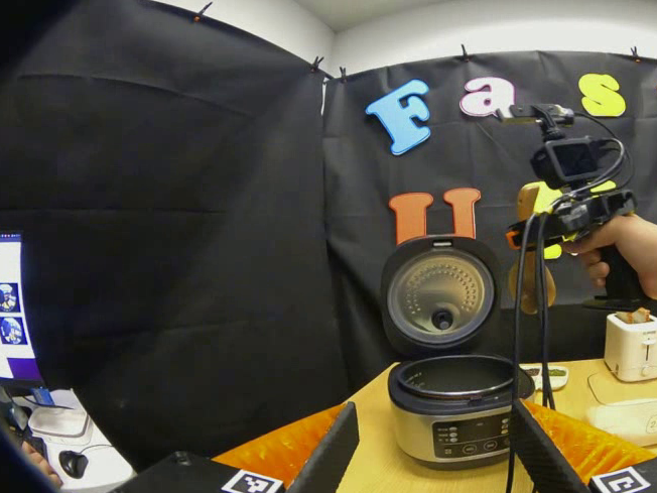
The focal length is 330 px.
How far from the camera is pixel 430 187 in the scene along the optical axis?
106.4 cm

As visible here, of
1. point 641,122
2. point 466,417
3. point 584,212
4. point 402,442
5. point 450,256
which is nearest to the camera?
point 584,212

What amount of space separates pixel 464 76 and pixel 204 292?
1.270 meters

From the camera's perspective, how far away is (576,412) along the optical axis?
1.323ft

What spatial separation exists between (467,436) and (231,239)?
33.06 inches

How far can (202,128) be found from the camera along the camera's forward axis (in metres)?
0.895

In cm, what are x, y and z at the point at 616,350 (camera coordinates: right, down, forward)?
(67.1, 29.1, 50.3)

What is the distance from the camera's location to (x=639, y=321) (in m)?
0.469

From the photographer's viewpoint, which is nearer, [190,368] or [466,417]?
[466,417]

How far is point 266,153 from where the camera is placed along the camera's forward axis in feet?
3.489

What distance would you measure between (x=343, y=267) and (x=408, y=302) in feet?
2.094

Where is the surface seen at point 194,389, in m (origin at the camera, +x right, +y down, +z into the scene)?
(-0.418, 0.426, 0.780)

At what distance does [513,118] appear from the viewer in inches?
12.08

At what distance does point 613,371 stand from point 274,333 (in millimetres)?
994

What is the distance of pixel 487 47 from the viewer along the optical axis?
1.031m

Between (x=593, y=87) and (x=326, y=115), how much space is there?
43.24 inches

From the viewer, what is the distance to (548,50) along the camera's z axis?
0.885 metres

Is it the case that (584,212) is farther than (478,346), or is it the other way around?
(478,346)

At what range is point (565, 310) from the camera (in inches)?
30.91

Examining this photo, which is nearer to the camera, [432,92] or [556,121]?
[556,121]

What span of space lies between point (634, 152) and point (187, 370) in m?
1.641

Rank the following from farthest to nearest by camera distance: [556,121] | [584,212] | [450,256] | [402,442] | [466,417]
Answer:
[450,256] > [402,442] > [466,417] > [556,121] > [584,212]

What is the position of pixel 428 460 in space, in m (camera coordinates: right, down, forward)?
(0.110, 0.339, 0.342)
